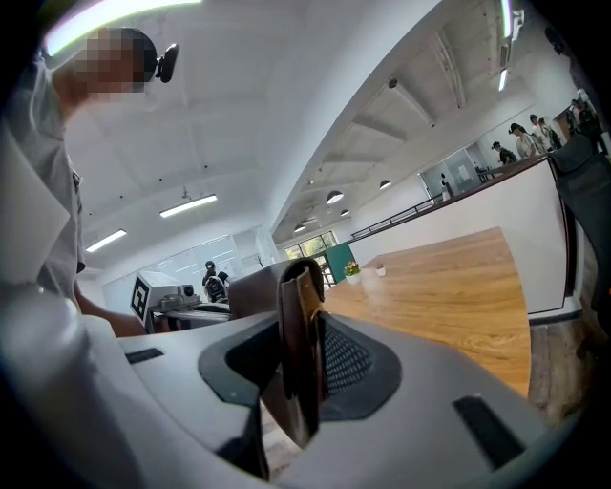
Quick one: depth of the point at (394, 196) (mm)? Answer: about 5913 millimeters
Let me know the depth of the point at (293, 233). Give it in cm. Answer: about 635.9 centimeters
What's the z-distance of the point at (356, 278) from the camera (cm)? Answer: about 88.0 centimeters
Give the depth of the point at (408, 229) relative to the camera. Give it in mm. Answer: about 1005 millimeters
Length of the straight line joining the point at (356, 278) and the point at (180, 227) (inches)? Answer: about 169.9 inches
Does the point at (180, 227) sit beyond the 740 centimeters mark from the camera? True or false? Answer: false
